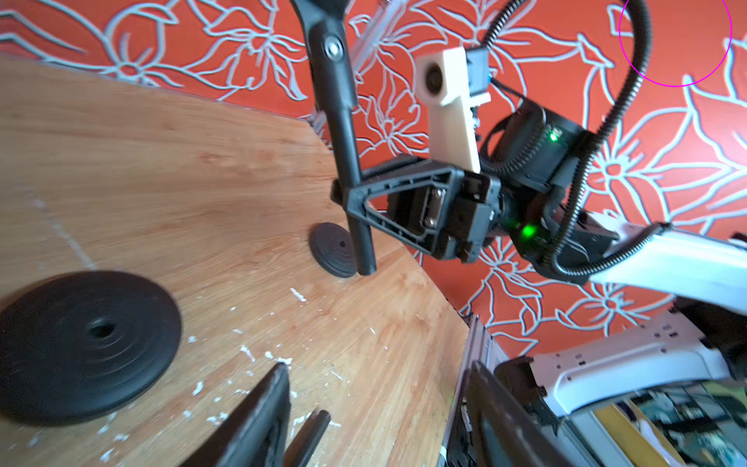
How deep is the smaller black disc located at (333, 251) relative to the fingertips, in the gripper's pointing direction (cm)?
33.3 centimetres in the pointing direction.

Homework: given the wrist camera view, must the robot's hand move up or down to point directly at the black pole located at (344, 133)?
Move up in the image.

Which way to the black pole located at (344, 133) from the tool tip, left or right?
The black pole located at (344, 133)? left.

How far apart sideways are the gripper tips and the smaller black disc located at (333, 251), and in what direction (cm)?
7.8 centimetres left.

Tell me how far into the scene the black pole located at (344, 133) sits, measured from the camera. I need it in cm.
17.2 centimetres or so.

